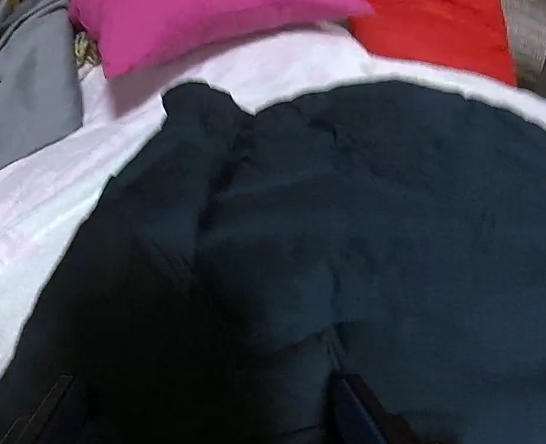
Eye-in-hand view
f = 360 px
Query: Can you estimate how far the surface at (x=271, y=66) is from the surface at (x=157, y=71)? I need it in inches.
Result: 6.6 in
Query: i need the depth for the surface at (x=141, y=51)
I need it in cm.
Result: 37.5 cm
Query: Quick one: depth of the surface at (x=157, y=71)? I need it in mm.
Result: 494 mm
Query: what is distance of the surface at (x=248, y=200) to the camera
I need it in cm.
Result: 18.8 cm
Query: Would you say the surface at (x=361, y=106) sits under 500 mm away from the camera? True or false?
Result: True
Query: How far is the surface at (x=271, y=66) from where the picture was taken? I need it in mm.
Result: 483 mm
